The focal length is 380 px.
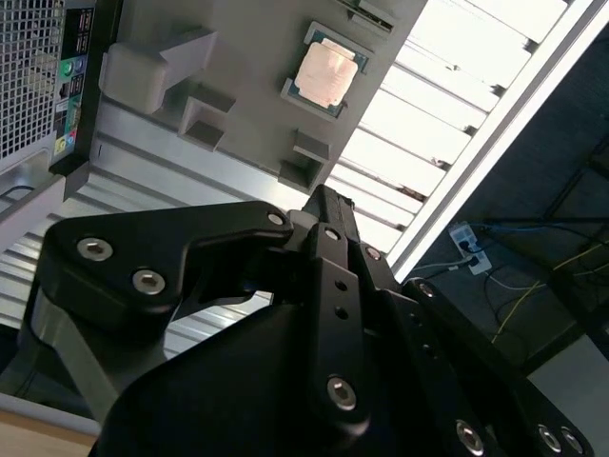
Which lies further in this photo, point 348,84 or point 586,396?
point 586,396

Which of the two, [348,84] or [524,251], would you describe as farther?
[524,251]

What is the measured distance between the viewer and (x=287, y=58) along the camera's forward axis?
1.038 ft

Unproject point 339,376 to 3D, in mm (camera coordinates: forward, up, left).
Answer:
(66, -26, -6)

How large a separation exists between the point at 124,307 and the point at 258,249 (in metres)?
0.044

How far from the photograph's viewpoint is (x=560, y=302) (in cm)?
136.4

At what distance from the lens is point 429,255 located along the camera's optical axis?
1.412m

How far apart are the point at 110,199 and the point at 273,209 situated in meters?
0.350

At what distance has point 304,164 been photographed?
36.7 cm

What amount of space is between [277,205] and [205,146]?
10.6 centimetres

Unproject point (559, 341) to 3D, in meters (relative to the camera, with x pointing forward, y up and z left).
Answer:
(1.608, -0.495, -1.105)

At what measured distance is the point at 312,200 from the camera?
6.28 inches

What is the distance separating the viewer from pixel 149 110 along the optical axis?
20.8 cm

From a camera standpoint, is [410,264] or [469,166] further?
[410,264]

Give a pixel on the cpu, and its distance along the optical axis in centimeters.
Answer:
(325, 75), 30.8 centimeters

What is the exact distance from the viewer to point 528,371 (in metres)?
1.692

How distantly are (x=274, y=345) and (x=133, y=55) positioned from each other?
0.589ft

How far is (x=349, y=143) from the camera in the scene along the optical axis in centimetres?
35.9
